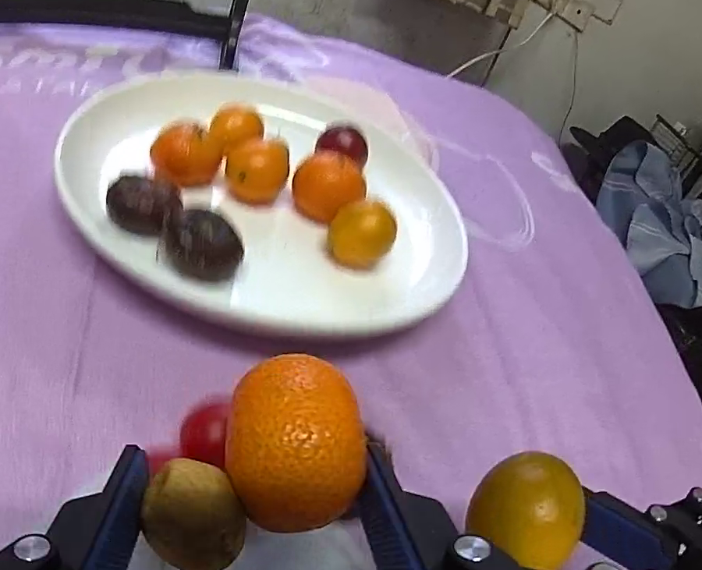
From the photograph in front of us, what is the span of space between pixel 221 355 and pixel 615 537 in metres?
0.18

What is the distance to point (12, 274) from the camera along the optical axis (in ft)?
0.63

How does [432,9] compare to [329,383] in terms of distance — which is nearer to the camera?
[329,383]

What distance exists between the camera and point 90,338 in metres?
0.19

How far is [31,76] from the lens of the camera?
30.6cm

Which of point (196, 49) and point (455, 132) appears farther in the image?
point (455, 132)

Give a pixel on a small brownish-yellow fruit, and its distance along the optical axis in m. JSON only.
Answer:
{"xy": [193, 515], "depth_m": 0.092}

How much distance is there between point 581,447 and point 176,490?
10.23 inches

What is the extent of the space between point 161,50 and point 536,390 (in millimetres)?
432

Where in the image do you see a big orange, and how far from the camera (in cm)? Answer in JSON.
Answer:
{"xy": [297, 441], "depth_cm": 9.7}

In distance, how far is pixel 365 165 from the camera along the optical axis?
34.9 cm

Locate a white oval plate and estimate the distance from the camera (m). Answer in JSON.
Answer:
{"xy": [274, 293], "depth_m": 0.243}

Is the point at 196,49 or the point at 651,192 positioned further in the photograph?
the point at 651,192

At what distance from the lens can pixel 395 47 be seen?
106.7 centimetres

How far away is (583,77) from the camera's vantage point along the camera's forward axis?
1154 millimetres

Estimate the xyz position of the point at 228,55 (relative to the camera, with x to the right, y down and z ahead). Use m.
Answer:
(-0.099, -0.207, 0.383)

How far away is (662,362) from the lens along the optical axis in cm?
38.7

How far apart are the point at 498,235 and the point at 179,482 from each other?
0.34 m

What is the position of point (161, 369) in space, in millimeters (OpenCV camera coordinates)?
(-82, 36, 194)

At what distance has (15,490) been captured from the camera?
13.3 centimetres
